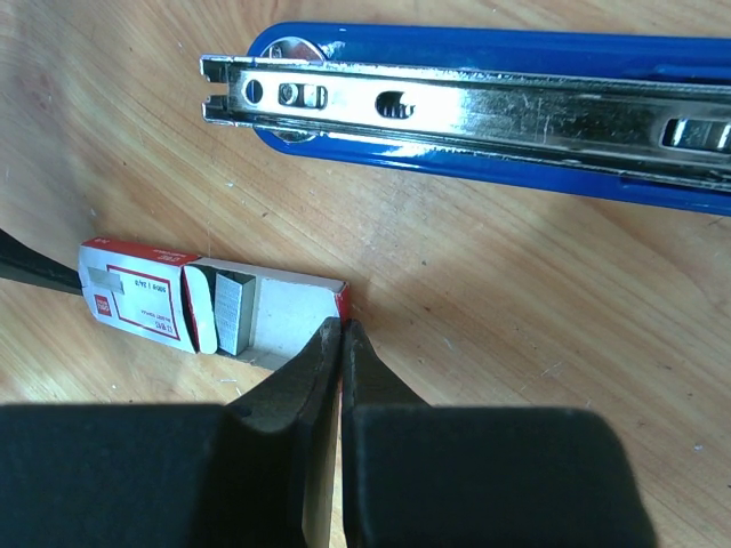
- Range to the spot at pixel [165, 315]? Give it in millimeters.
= 181
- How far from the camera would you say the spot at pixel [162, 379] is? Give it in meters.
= 0.222
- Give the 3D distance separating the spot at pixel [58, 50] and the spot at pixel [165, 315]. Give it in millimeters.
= 117
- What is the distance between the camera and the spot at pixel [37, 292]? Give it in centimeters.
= 25.6
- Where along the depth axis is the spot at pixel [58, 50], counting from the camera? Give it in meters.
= 0.181
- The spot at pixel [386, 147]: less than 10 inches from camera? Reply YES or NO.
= YES
